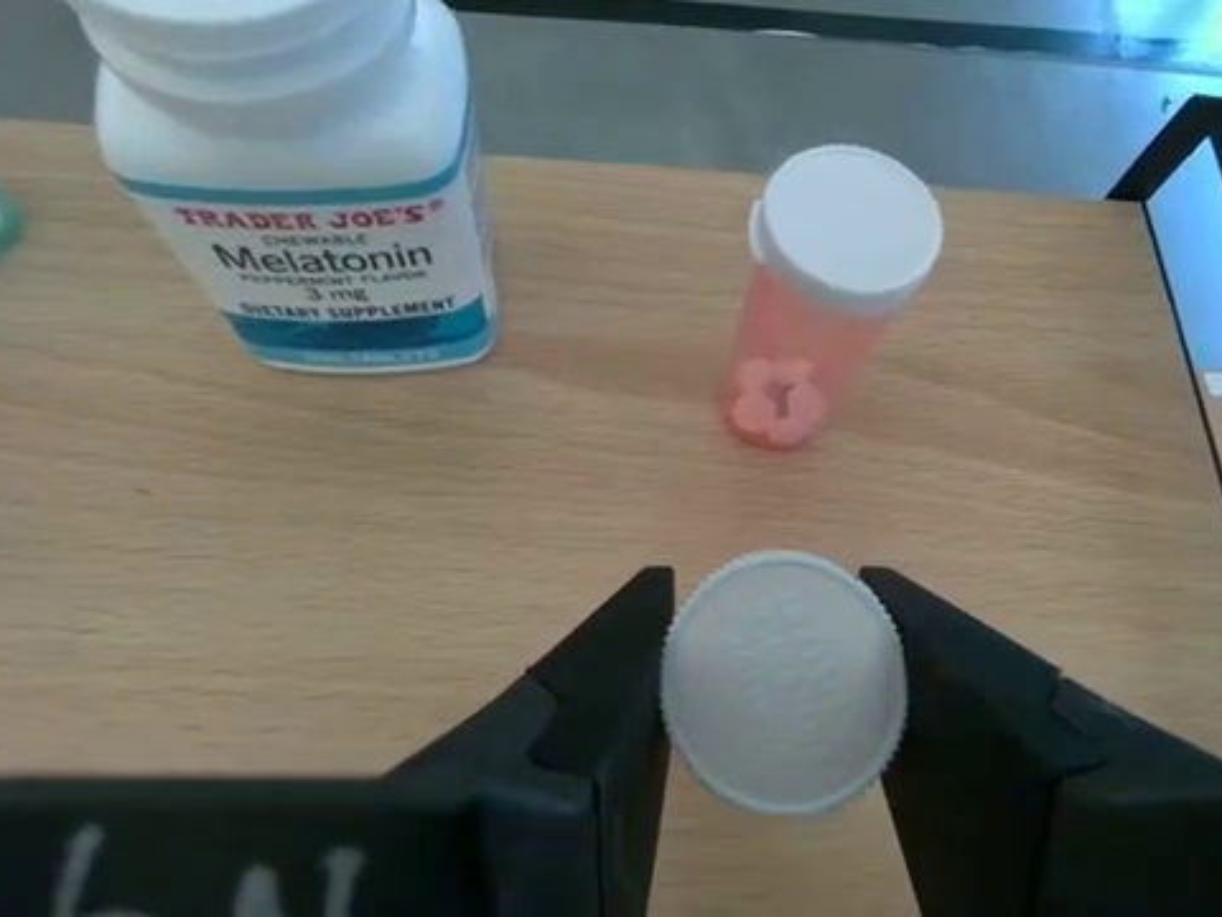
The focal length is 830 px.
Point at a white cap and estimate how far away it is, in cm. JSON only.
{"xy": [782, 663], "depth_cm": 8.9}
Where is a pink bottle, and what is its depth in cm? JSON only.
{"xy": [843, 215], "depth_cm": 11.6}
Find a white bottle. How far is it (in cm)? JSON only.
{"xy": [283, 110], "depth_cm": 11.0}
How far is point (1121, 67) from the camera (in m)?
1.704
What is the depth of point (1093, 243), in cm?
20.6
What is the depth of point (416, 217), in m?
0.130
